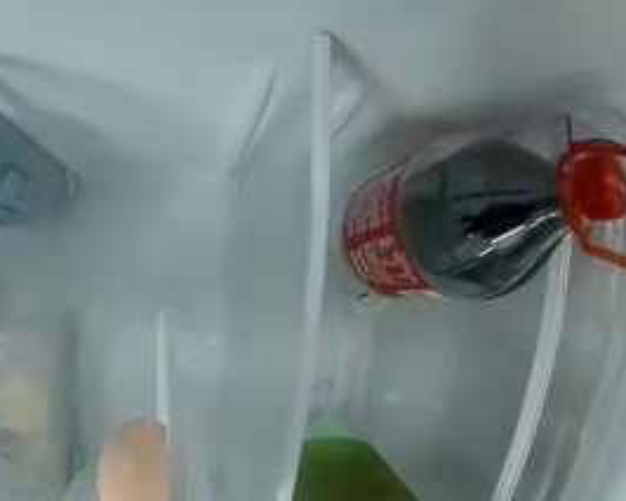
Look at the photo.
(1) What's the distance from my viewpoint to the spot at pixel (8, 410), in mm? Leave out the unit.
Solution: 242
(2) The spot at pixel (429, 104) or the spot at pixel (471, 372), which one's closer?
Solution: spot at pixel (429, 104)
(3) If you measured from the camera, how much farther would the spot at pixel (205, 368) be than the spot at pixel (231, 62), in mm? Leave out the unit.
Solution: 207
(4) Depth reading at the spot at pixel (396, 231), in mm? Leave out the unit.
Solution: 245
